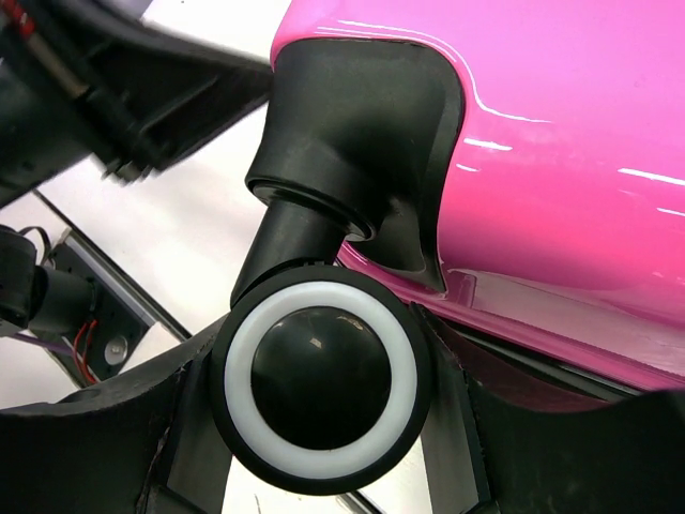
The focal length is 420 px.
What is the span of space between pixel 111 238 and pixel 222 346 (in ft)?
1.507

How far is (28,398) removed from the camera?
46.0 centimetres

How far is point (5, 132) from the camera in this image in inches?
7.97

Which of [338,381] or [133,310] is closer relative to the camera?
[338,381]

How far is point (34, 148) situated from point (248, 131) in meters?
0.265

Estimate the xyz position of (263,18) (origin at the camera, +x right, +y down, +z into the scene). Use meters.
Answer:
(-0.097, -0.290, 0.505)

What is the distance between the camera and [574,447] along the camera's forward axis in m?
0.046

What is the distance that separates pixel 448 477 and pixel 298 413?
0.035 metres

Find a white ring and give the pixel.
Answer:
[317,391]

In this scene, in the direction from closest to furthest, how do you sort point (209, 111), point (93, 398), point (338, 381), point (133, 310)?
1. point (93, 398)
2. point (338, 381)
3. point (209, 111)
4. point (133, 310)

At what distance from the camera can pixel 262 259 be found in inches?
4.76

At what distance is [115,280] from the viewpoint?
0.461 metres

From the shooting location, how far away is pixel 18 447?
4.6 cm

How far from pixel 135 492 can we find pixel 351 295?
58 mm

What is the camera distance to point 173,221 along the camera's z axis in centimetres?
45.9

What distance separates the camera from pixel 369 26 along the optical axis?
10.9 cm

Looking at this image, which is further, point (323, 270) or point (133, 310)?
point (133, 310)

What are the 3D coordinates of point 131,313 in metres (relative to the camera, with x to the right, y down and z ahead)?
(-0.222, 0.055, 0.437)
